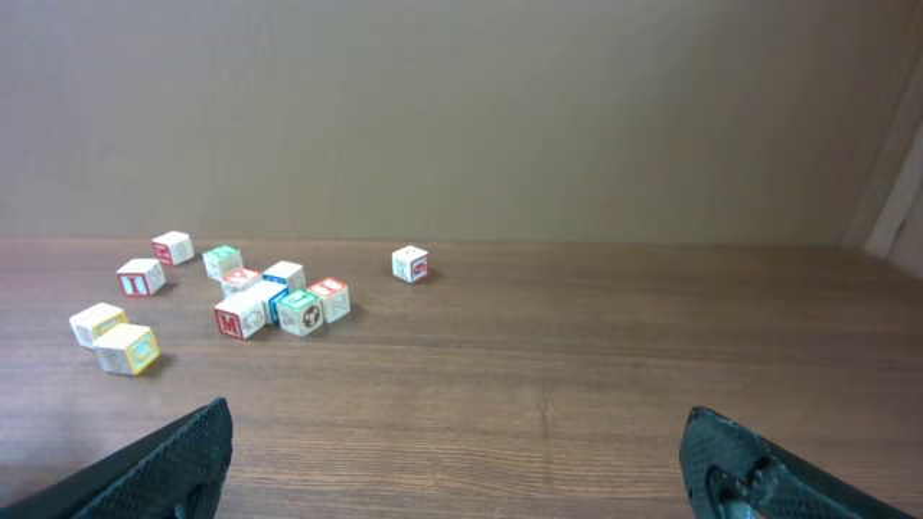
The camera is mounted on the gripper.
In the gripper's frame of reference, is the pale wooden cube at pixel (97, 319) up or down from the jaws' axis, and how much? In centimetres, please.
down 14.7 cm
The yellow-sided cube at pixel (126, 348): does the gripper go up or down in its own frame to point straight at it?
down
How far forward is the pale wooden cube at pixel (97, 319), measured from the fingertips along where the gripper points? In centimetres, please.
27.3 cm
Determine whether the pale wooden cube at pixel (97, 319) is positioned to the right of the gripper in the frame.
no
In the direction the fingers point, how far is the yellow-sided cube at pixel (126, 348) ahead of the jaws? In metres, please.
0.236 m
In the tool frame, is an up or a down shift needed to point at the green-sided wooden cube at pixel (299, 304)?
down
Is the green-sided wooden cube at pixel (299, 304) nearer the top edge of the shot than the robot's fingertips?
yes
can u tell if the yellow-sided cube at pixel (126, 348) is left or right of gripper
left
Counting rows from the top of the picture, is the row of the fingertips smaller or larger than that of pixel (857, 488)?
smaller
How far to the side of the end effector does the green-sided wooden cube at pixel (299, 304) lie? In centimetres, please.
left 14.7 cm
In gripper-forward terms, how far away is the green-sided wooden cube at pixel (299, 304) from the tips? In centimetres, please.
30.0 cm
